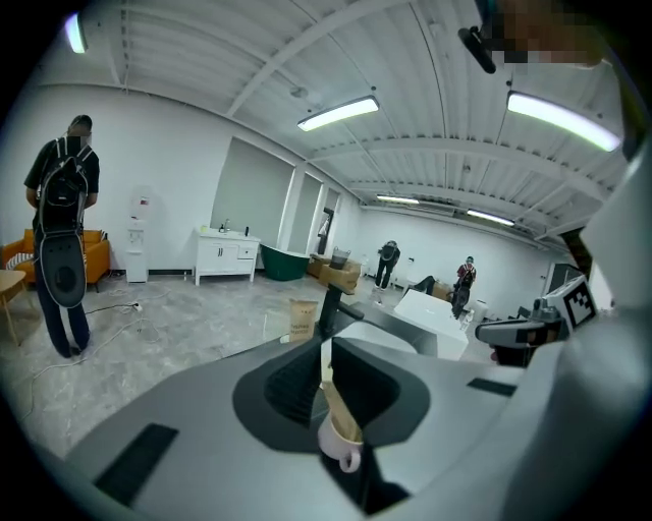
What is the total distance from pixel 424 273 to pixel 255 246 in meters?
4.53

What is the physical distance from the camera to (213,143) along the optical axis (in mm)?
1803

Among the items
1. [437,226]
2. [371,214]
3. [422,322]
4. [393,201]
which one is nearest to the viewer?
[422,322]

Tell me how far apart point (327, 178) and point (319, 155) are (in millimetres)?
1057

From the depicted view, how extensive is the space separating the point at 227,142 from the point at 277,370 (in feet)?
10.68

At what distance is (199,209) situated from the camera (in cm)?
199.3

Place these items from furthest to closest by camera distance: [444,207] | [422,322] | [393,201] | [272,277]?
[393,201] → [444,207] → [272,277] → [422,322]

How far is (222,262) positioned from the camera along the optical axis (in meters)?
2.12

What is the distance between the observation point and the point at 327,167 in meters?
3.45

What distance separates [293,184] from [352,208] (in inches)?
97.74

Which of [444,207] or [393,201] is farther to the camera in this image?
[393,201]

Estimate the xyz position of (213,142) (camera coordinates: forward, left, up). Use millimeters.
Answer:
(1796, 1826, 1933)

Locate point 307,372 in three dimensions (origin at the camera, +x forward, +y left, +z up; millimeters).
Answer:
(80, 11, -68)

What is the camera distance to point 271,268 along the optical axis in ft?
9.53

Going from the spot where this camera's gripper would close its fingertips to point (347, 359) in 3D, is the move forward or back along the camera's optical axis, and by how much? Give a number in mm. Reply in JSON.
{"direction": "back", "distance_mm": 23}

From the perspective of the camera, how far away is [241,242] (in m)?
2.30

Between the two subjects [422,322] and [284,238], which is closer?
[422,322]

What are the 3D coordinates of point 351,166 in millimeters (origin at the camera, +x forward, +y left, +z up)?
(3267, -630, 2245)

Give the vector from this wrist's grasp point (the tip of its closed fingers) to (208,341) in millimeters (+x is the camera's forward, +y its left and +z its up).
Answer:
(963, 1045, -663)

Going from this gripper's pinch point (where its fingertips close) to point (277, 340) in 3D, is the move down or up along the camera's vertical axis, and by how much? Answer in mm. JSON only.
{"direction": "down", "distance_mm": 187}

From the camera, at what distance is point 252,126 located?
77.62 inches

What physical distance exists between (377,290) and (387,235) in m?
1.98

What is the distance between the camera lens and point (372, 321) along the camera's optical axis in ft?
2.29

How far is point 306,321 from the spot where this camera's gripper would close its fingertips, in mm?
144

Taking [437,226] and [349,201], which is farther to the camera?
[349,201]

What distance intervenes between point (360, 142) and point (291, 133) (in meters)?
1.36

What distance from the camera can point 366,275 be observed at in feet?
17.34
